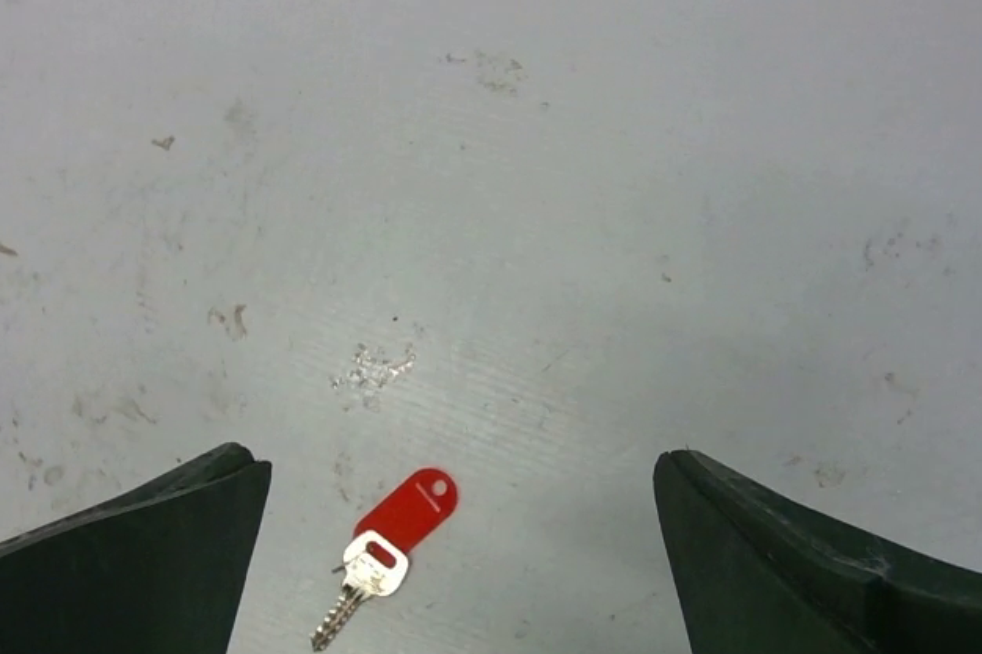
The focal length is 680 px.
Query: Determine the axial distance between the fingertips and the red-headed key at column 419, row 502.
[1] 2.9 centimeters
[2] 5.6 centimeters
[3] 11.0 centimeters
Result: 2
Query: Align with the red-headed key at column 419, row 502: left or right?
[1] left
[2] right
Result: 1
